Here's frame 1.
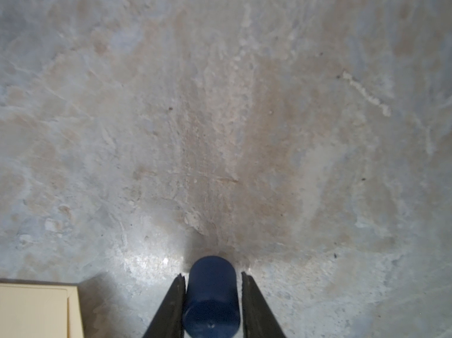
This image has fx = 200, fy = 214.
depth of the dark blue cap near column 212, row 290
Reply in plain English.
Looks like 0.085 m.
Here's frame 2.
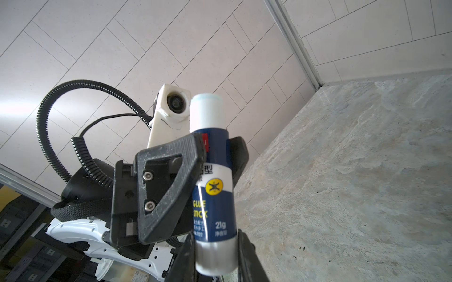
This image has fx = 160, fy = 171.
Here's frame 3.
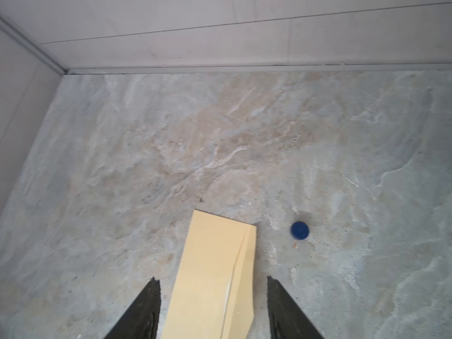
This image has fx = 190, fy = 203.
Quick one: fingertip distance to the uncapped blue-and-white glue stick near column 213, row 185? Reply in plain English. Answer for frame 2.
The gap is 0.035 m.
